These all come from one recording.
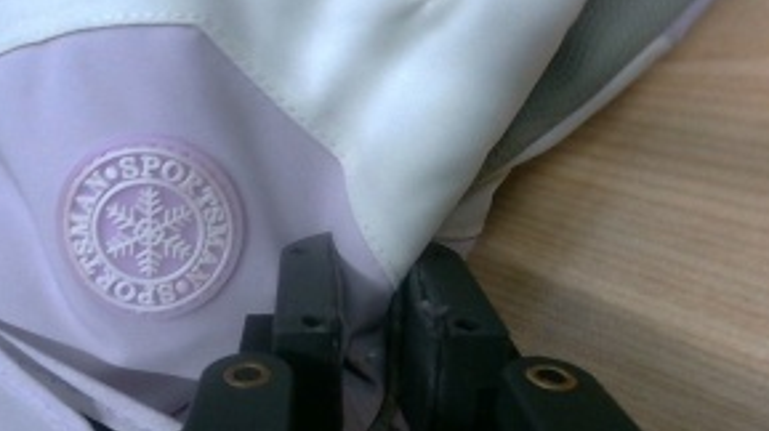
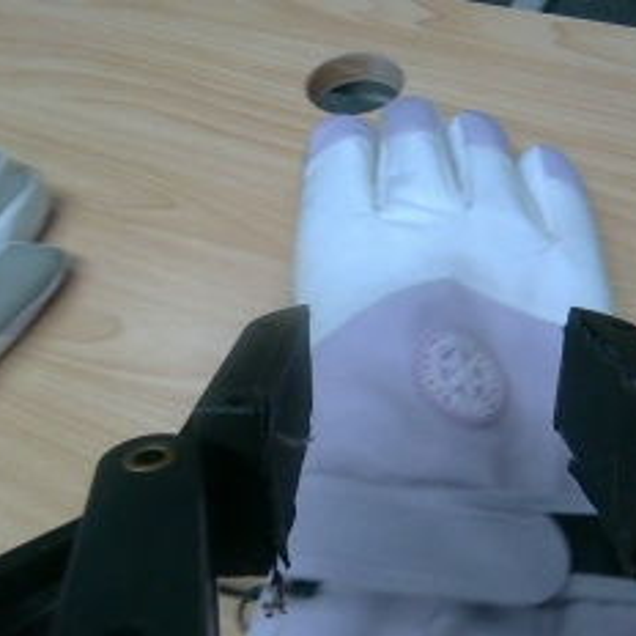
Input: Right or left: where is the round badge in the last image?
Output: right
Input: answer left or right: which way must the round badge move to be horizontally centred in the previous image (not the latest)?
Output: right
